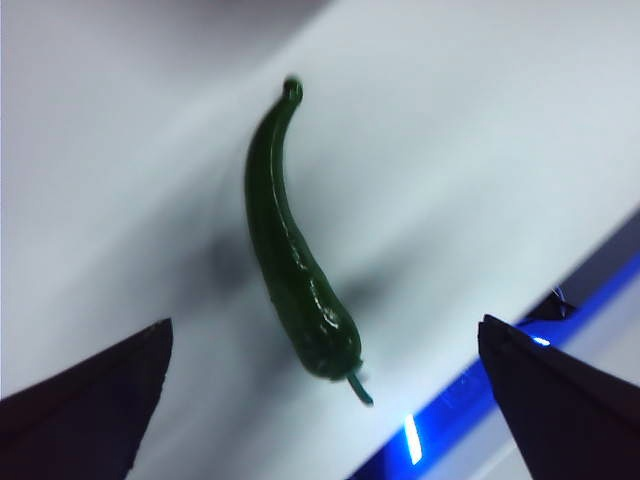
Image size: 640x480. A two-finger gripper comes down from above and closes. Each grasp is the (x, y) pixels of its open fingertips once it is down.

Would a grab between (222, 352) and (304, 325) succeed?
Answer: No

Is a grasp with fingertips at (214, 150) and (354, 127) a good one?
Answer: No

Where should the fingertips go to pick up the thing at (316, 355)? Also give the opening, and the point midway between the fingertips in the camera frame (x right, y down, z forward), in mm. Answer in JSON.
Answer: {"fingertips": [[232, 238], [323, 217]], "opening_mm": 49, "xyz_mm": [-26, -7, 241]}

